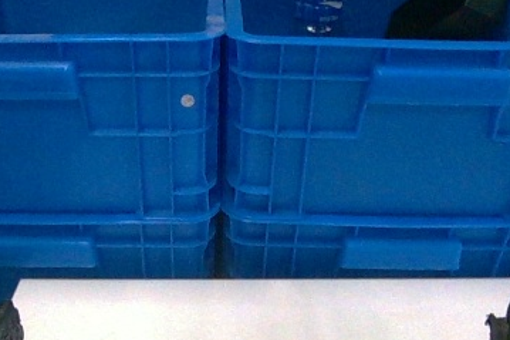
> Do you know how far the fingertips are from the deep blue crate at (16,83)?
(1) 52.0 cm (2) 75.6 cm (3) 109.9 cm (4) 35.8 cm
(4)
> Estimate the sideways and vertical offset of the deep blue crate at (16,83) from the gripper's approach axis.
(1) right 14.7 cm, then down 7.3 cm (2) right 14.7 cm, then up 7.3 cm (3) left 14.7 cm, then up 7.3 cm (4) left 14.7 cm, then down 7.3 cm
(4)
